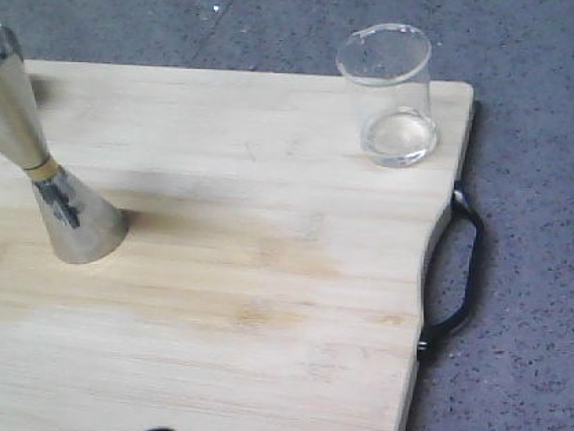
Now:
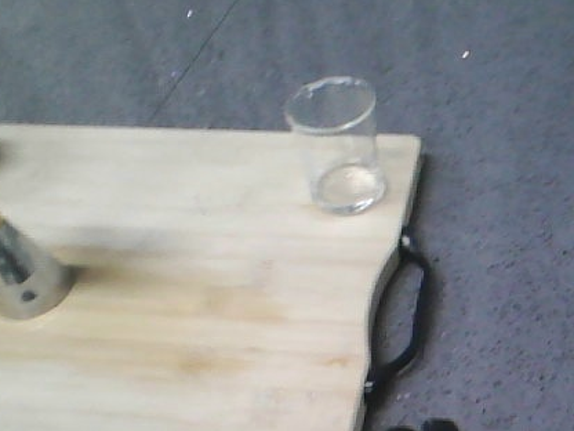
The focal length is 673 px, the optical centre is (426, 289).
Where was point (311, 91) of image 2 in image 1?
[362, 38]
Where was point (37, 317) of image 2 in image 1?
[95, 261]
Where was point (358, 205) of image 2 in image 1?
[409, 156]
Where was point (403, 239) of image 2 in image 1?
[456, 194]
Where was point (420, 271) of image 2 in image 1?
[472, 227]
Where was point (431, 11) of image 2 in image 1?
out of view
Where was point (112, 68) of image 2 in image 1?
[155, 0]
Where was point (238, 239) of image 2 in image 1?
[288, 189]
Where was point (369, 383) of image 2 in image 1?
[422, 342]
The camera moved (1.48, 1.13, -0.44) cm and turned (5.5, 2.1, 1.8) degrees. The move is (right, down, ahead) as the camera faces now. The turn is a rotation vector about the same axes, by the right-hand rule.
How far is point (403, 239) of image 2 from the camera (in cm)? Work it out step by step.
Match in image 1: (456, 194)
Lens distortion: small
Without the rotation = (456, 194) rotated by (-5.5, -2.1, -1.8) degrees = (429, 259)
Disparity in x = 429 - 403 = 26 px
Pixels from centre = 429 - 426 = 3 px
Depth = (focal length * move right - pixels from centre * move ahead) / disparity = (673 * 1.48 - 3 * (-0.44)) / 26 = (996.04 - (-1.32)) / 26 = 997.36 / 26 = 38.4 cm
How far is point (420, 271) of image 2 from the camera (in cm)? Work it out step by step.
Match in image 1: (472, 227)
Lens distortion: small
Without the rotation = (472, 227) rotated by (-5.5, -2.1, -1.8) degrees = (446, 291)
Disparity in x = 446 - 420 = 26 px
Pixels from centre = 446 - 426 = 20 px
Depth = (focal length * move right - pixels from centre * move ahead) / disparity = (673 * 1.48 - 20 * (-0.44)) / 26 = (996.04 - (-8.8)) / 26 = 1004.84 / 26 = 38.6 cm
